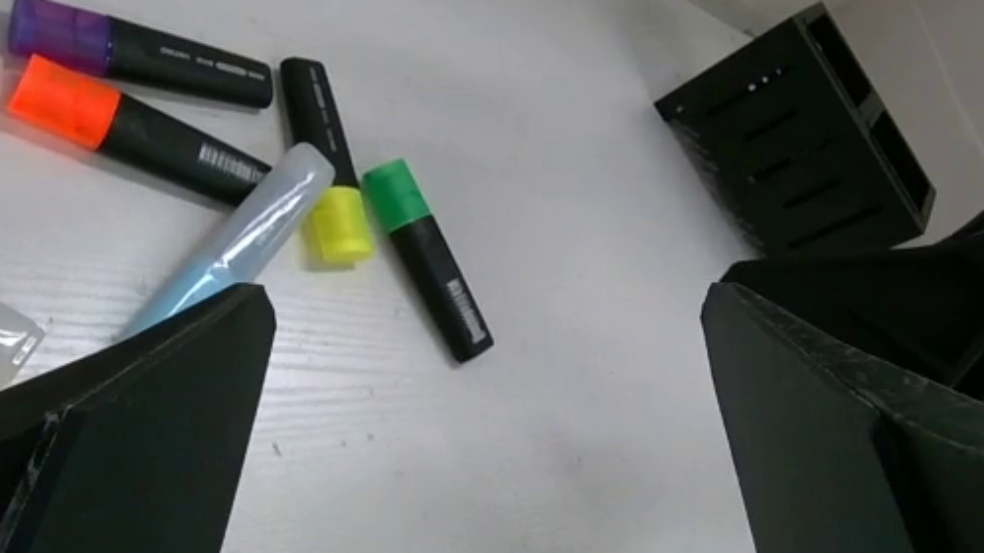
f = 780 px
Identify whichever of the black box and the yellow-capped highlighter at (336, 228) lies farther from the camera. -> the black box
How far from the yellow-capped highlighter at (336, 228) is the black box at (789, 133)? -> roughly 38 cm
Does the width of the purple marker exceed 4.2 cm? (Y/N) -> N
Estimate the distance between the camera and the purple marker. -> roughly 30 cm
